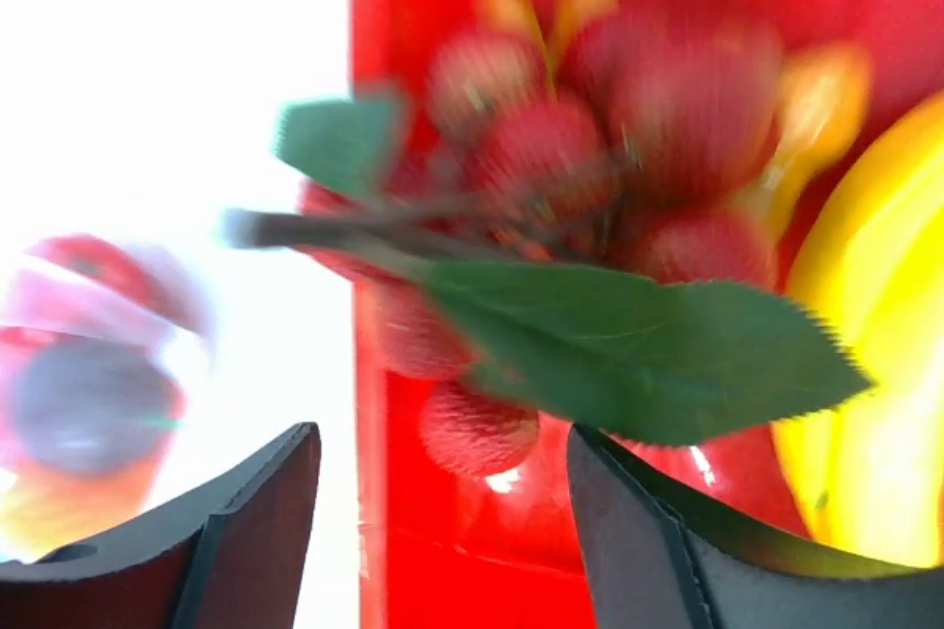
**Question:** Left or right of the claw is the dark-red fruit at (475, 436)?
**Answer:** Right

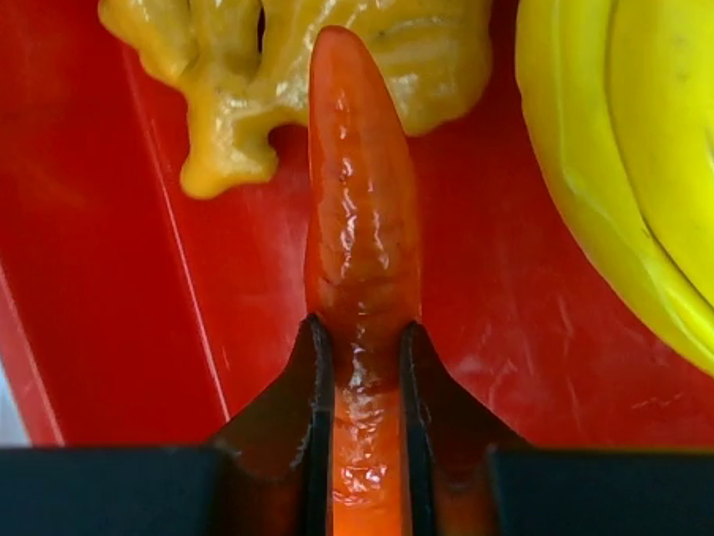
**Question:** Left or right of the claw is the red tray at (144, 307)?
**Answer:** Left

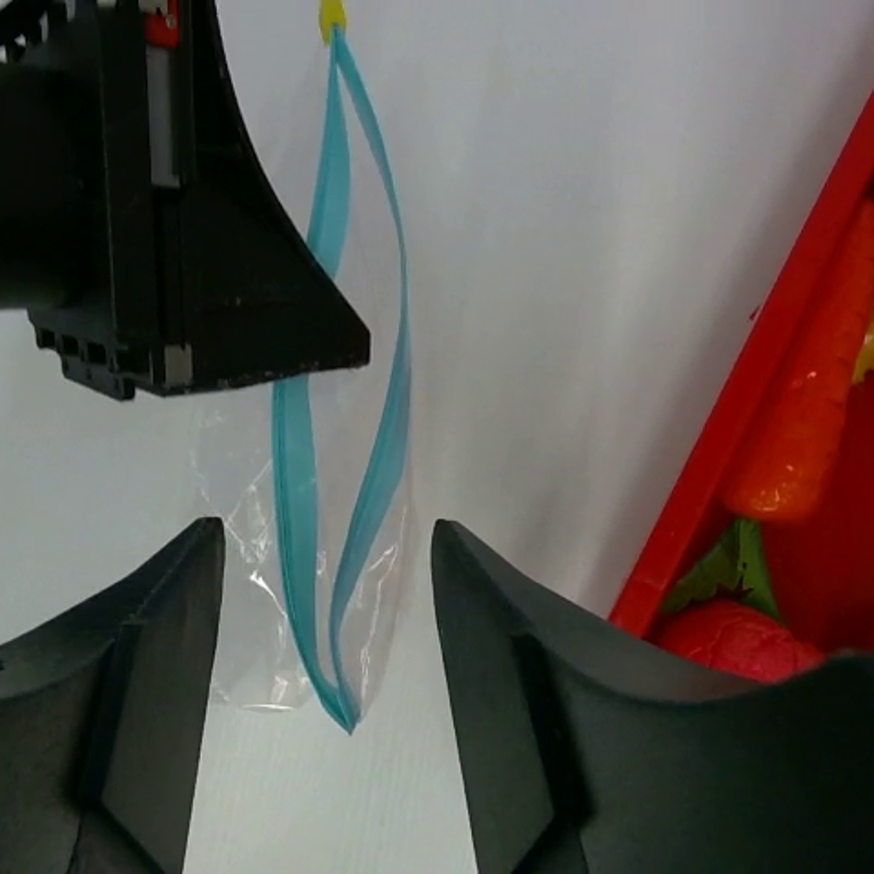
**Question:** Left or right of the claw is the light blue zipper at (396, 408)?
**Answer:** Right

